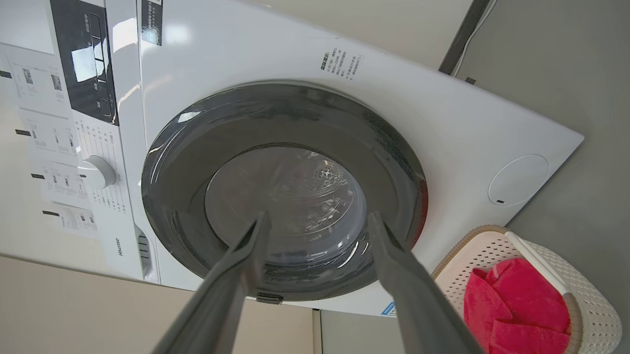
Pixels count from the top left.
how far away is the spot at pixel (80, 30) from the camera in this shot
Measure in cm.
28.3
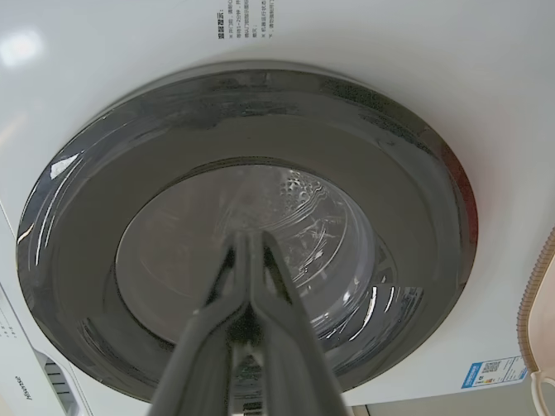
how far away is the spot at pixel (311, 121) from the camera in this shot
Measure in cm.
32.6
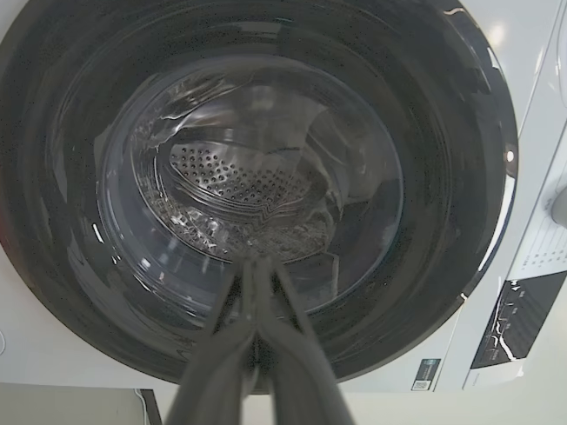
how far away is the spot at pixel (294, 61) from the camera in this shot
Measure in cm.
35.7
